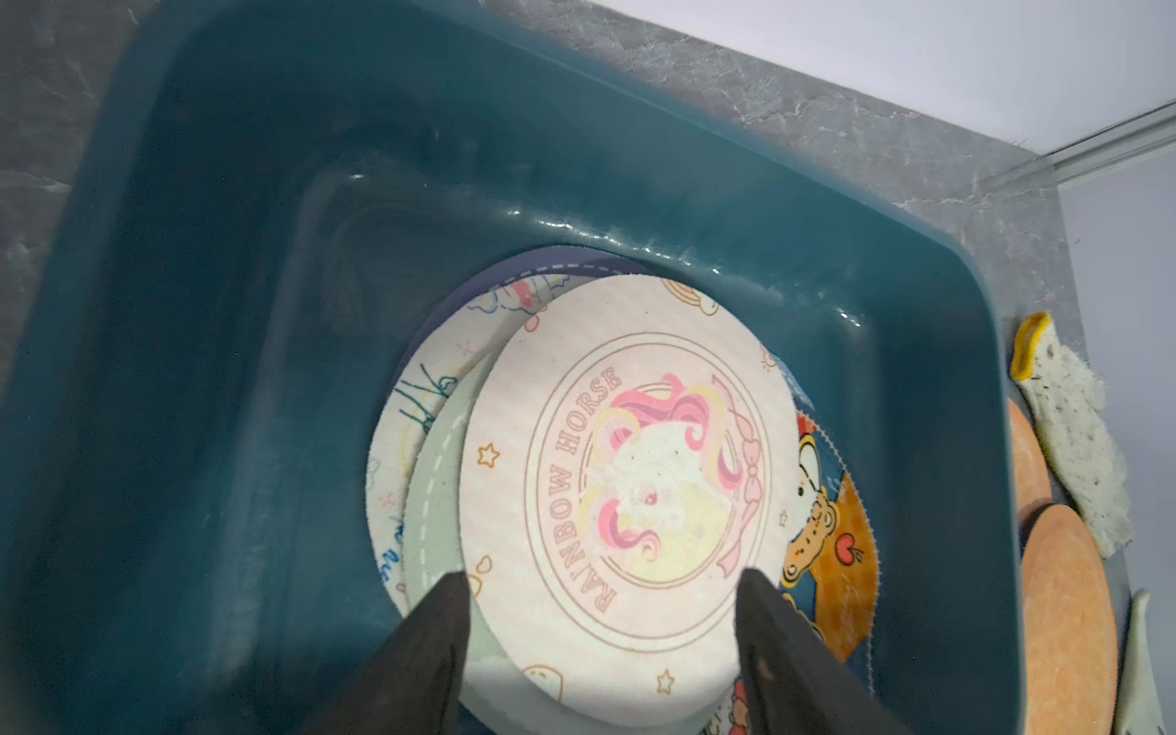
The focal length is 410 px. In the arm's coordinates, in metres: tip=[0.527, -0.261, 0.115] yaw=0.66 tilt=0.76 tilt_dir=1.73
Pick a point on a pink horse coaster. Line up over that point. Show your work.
Pink horse coaster: at (637, 476)
Where the gripper would land: (513, 534)
Gap right in the picture ≈ 0.052 m
Gap up in the picture ≈ 0.019 m
Picture right, in the arm's axes = (cos(yaw), sin(yaw)) = (cos(0.66), sin(0.66)) = (0.790, 0.613)
Picture up, in the arm's axes = (-sin(yaw), cos(yaw)) = (-0.613, 0.790)
Move = gap right * picture right + gap up * picture up = 0.052 * (0.790, 0.613) + 0.019 * (-0.613, 0.790) = (0.029, 0.047) m
New position = tip + move = (0.527, -0.261) + (0.029, 0.047) = (0.556, -0.214) m
Length of the move = sqrt(0.029^2 + 0.047^2) = 0.055 m
Lined up before moving (within 0.02 m)? 0.055 >= 0.02, so no
